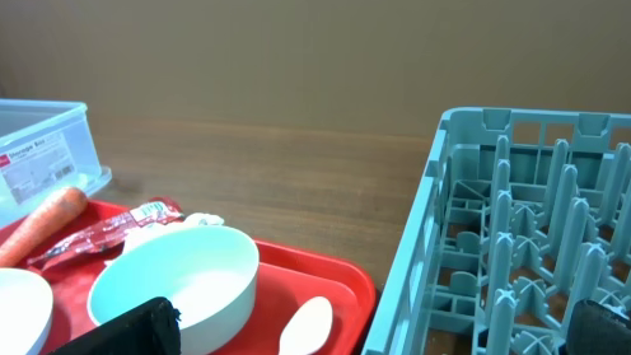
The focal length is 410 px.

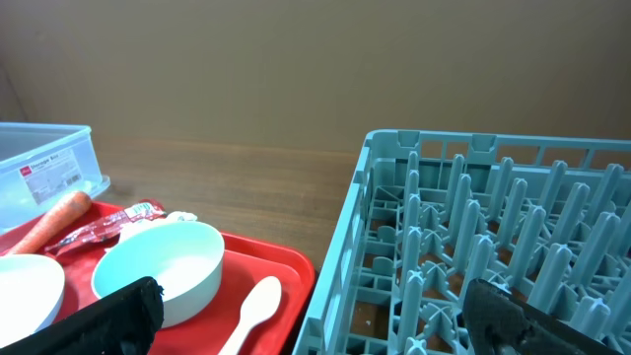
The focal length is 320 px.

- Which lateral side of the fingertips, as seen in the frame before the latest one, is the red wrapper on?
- left
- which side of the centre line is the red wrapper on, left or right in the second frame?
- left
